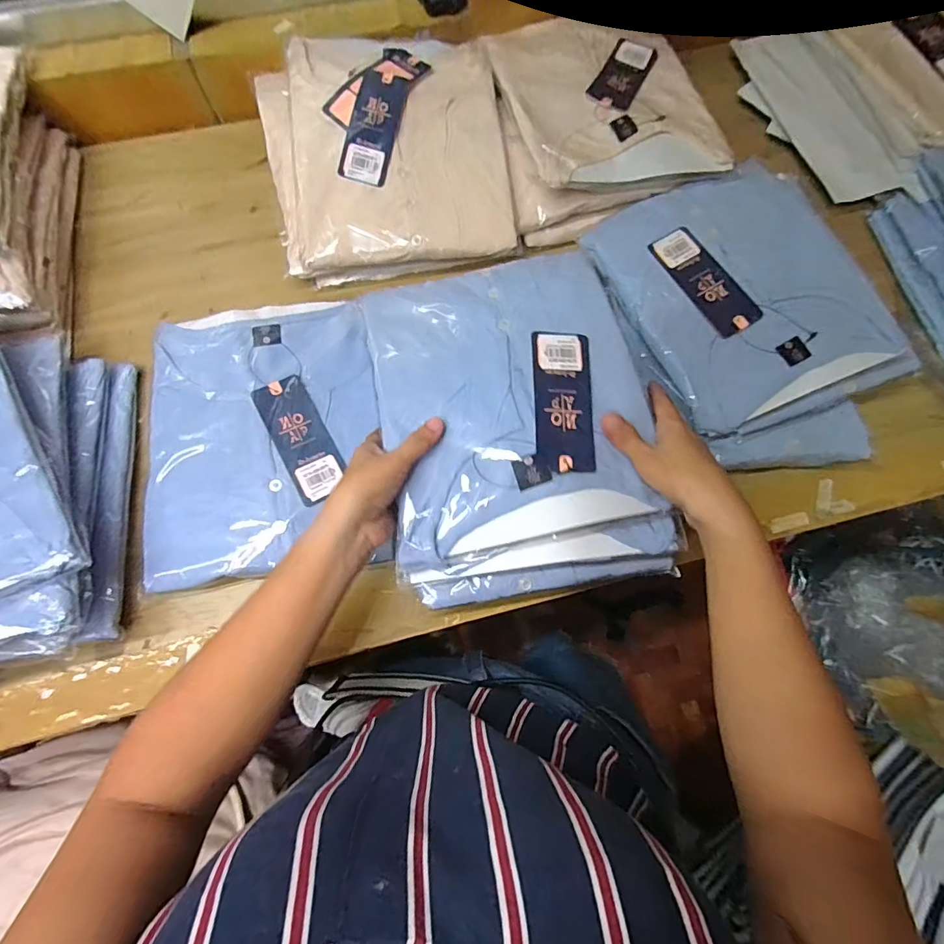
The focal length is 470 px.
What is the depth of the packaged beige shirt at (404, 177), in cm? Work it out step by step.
Opposite edges: (267, 160), (507, 160)
Physical span ≈ 24.6 cm
Span in the image = 507 − 267 = 240 px
Depth = focal length × physical span ÷ span in the image = 470 × 24.6 ÷ 240 = 48.2 cm
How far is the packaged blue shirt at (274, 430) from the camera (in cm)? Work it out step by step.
Opposite edges: (265, 306), (263, 576)
Physical span ≈ 24.3 cm
Span in the image = √((265 − 263)² + (576 − 306)²) = 270 px
Depth = focal length × physical span ÷ span in the image = 470 × 24.3 ÷ 270 = 42.3 cm
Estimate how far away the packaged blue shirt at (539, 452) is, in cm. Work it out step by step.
Opposite edges: (499, 264), (555, 589)
Physical span ≈ 26.8 cm
Span in the image = √((555 − 499)² + (589 − 264)²) = 330 px
Depth = focal length × physical span ÷ span in the image = 470 × 26.8 ÷ 330 = 38.2 cm
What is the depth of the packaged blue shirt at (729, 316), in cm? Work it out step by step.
Opposite edges: (680, 187), (817, 410)
Physical span ≈ 24.9 cm
Span in the image = √((817 − 680)² + (410 − 187)²) = 262 px
Depth = focal length × physical span ÷ span in the image = 470 × 24.9 ÷ 262 = 44.7 cm
